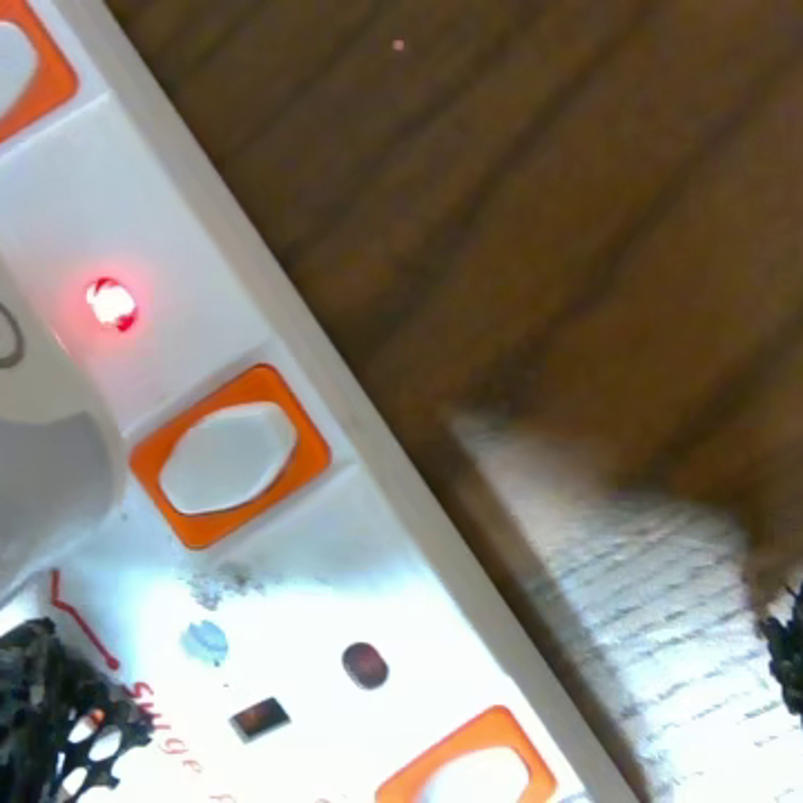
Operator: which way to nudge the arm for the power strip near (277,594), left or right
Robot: Left
